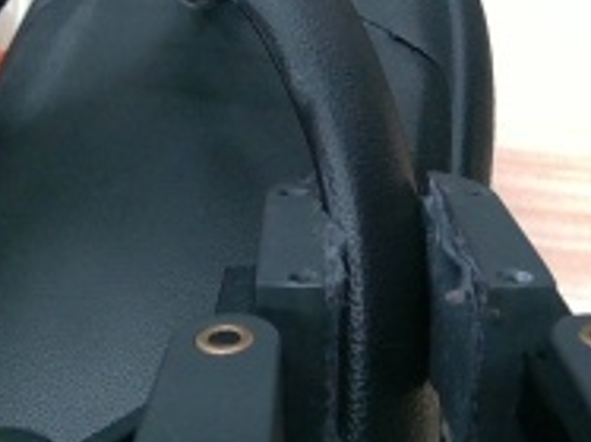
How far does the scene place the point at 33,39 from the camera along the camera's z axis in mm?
182

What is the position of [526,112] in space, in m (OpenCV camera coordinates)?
(0.089, -0.042, 0.261)

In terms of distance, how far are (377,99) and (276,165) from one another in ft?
0.190

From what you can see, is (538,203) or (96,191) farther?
(538,203)

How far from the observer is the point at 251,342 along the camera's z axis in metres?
0.070

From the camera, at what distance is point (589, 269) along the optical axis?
0.755 ft

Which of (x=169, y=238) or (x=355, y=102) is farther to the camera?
(x=169, y=238)

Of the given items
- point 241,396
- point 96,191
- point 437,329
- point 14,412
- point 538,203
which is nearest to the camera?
point 241,396

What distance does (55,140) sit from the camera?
0.166m

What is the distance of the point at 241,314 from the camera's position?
0.074 meters

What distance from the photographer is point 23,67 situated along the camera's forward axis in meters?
0.178

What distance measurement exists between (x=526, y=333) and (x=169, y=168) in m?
0.099

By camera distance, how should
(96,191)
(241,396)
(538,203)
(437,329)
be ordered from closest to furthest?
(241,396) → (437,329) → (96,191) → (538,203)

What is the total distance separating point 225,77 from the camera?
163 mm

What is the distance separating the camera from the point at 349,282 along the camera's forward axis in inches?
3.30

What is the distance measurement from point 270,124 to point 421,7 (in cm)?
4.5

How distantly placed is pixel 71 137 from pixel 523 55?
0.188m

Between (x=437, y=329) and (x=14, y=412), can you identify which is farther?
(x=14, y=412)

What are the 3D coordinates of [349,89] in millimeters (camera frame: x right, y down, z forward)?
(7, -17, 89)

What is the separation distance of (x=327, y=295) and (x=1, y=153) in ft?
0.402

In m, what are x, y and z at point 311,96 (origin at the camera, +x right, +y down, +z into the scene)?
(0.002, -0.016, 0.088)

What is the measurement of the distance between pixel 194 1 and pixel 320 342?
12.5 centimetres

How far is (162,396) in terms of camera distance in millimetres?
64
